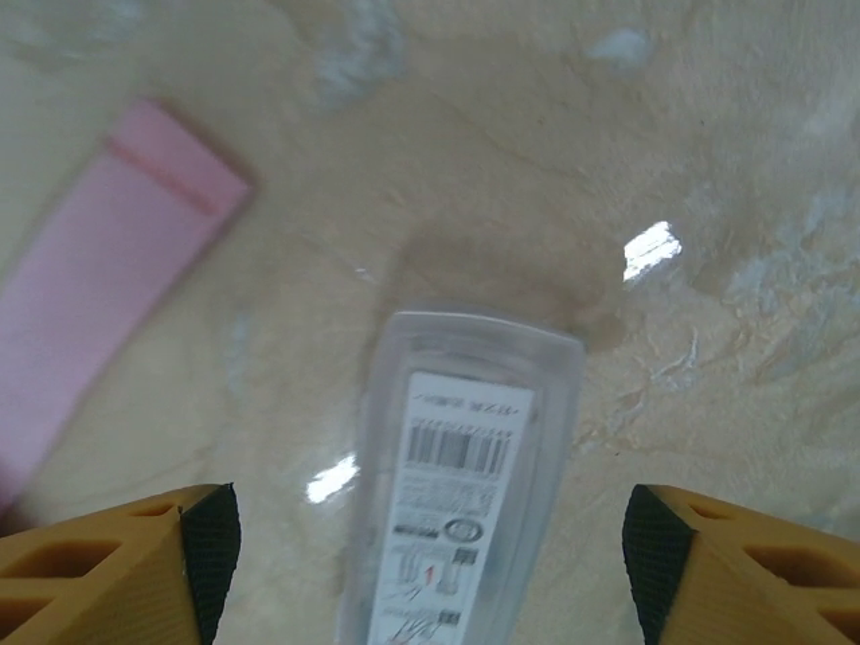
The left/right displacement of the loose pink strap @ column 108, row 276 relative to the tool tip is 7.3 cm left.
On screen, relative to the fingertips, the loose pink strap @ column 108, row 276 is higher.
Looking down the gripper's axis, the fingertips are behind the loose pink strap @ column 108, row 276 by 3.9 cm.
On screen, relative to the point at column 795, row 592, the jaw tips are higher.
